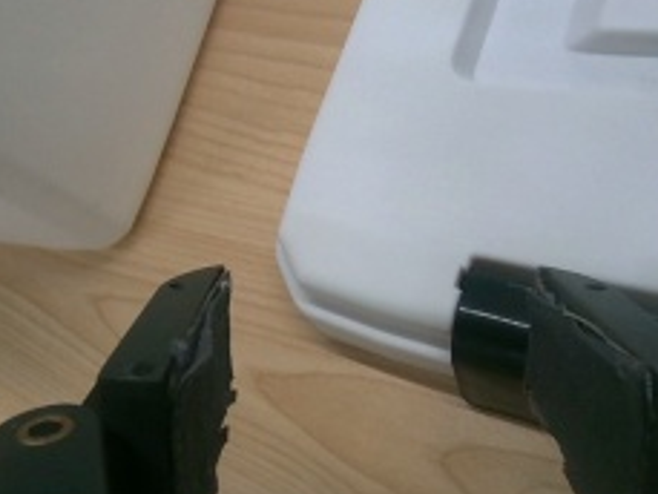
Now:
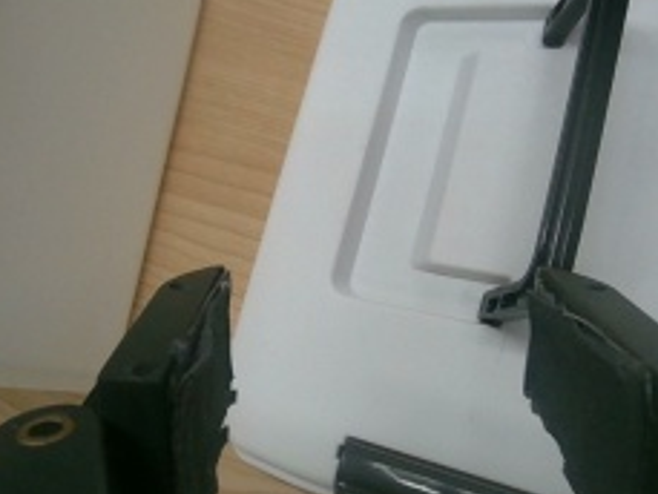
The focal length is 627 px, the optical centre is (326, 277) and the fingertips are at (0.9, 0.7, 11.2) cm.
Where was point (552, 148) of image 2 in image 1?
out of view
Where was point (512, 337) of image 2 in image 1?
out of view
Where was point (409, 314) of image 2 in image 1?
[567, 96]
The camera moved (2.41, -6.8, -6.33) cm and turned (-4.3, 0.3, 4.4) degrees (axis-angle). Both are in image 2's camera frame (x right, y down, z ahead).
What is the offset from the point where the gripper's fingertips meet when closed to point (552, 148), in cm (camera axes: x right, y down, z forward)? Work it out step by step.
Same point in image 1: out of view, so can't triangulate
Depth ≈ 19.6 cm
Right of the camera = (x - centre x) * depth / focal length = (552 - 326) * 19.6 / 627 = 7.1 cm
Down from the camera = (y - centre y) * depth / focal length = (148 - 277) * 19.6 / 627 = -4.0 cm
From the fingertips = (right, down, depth) - fingertips = (7.1, -4.0, 19.6) - (0.9, 0.7, 11.2) = (6.2, -4.7, 8.4) cm
Between the fingers? no
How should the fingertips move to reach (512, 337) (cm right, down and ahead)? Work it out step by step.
Same point in image 1: out of view, so can't triangulate
Depth ≈ 18.6 cm
Right of the camera = (x - centre x) * depth / focal length = (512 - 326) * 18.6 / 627 = 5.5 cm
Down from the camera = (y - centre y) * depth / focal length = (337 - 277) * 18.6 / 627 = 1.8 cm
From the fingertips = (right, down, depth) - fingertips = (5.5, 1.8, 18.6) - (0.9, 0.7, 11.2) = (4.6, 1.1, 7.4) cm
Between the fingers? no
